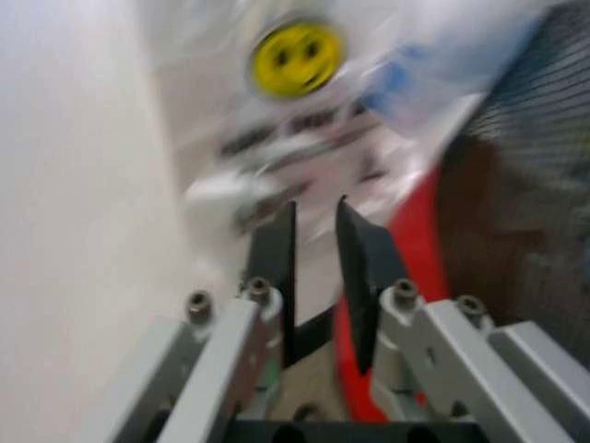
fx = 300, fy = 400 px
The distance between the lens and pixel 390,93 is 15.2 inches.
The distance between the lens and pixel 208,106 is 12.5 inches.
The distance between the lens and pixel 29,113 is 10.8 inches.
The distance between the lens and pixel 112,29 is 11.2 inches.
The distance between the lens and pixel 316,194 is 15.4 inches.
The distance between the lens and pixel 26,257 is 12.0 inches.
